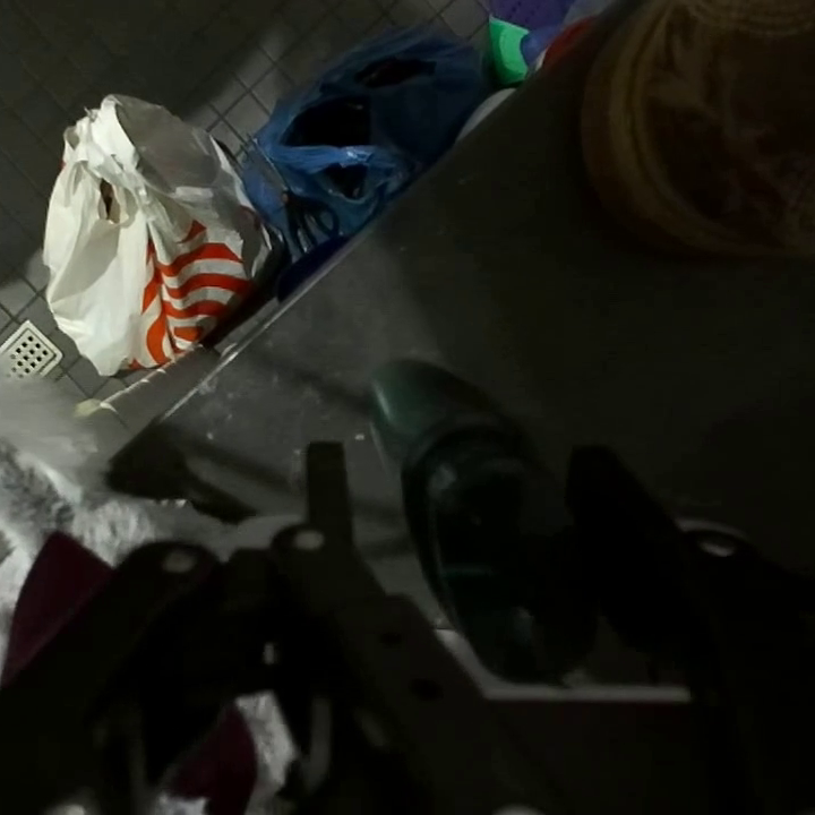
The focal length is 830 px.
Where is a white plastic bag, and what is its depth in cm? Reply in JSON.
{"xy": [156, 239], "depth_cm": 93.5}
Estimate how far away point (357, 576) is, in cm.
11.4
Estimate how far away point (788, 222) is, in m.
0.190
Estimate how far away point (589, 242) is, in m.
0.254
